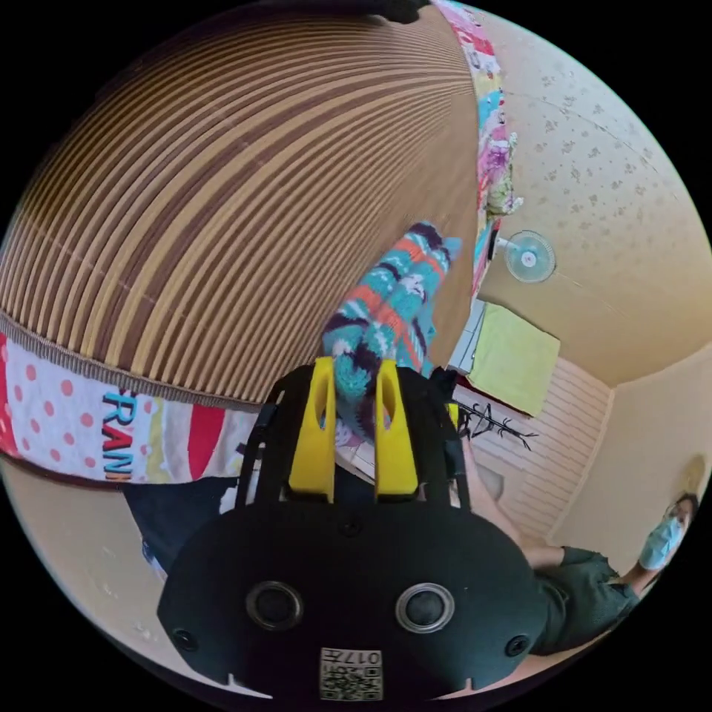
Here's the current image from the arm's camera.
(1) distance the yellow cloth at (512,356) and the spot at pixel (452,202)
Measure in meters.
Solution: ~1.783 m
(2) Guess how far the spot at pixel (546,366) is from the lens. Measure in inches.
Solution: ~59.5 in
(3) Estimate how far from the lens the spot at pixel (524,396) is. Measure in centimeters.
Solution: ~158.0 cm
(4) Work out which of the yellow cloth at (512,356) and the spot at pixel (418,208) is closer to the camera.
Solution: The spot at pixel (418,208)
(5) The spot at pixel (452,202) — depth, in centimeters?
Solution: ~35.8 cm
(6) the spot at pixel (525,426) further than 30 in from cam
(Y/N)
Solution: Y
